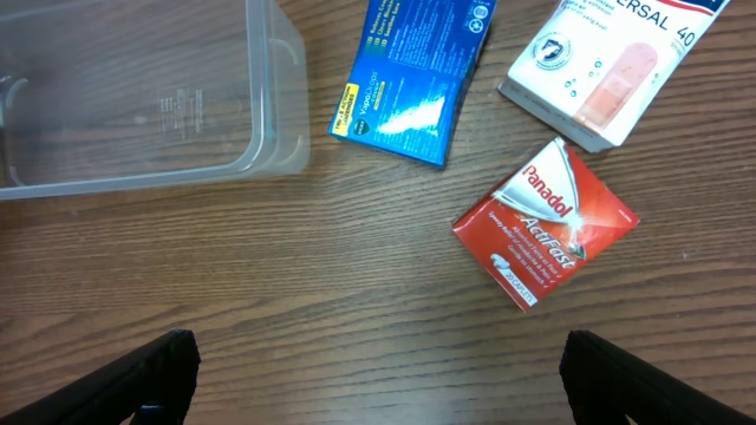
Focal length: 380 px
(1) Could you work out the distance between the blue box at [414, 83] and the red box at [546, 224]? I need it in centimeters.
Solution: roughly 12.1 centimeters
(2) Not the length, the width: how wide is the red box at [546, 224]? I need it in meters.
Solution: roughly 0.086 meters
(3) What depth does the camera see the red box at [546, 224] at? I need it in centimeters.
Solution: roughly 23.5 centimeters
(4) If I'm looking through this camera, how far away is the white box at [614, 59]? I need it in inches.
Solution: roughly 8.5 inches
